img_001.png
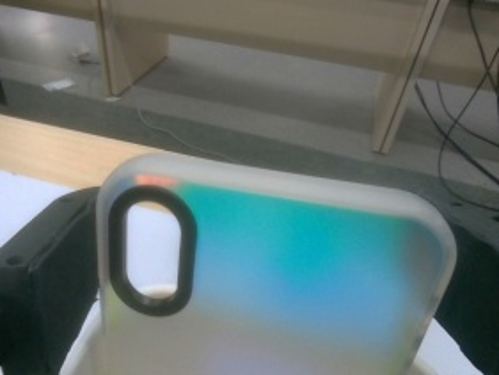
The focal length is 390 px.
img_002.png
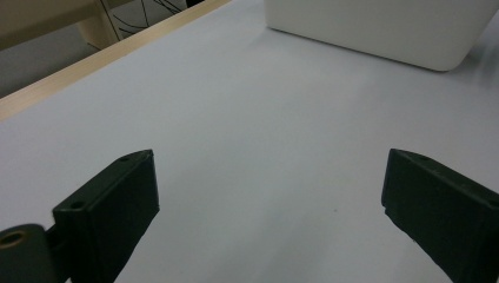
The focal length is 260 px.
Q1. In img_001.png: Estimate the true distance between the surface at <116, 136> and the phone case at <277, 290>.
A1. about 1.531 meters

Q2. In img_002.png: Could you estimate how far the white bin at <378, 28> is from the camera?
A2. about 0.302 meters

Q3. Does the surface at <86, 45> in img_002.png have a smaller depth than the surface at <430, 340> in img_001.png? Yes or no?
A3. no

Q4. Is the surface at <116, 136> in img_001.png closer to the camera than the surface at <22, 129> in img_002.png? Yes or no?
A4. no

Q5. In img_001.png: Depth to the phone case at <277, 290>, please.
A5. about 0.080 meters

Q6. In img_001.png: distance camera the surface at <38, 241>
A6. about 0.069 meters

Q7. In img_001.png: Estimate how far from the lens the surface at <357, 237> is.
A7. about 0.075 meters

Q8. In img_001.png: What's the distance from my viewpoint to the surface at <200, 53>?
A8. about 2.194 meters

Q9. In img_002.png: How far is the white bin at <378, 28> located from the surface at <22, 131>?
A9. about 0.419 meters

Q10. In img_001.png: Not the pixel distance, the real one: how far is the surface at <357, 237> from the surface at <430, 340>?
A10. about 0.194 meters

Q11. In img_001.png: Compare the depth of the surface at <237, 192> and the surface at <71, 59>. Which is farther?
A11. the surface at <71, 59>

